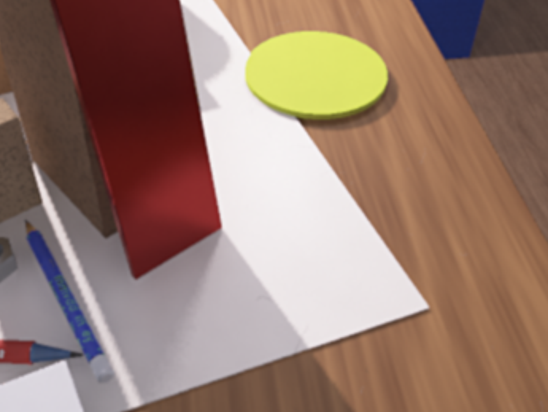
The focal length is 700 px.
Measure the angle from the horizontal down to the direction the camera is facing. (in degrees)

45°

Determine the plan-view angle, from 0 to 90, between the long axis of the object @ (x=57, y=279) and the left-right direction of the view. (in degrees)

57°

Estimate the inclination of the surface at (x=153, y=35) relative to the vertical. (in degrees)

12°

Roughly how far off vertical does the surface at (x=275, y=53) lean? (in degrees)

90°

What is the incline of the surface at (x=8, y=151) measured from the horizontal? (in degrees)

90°

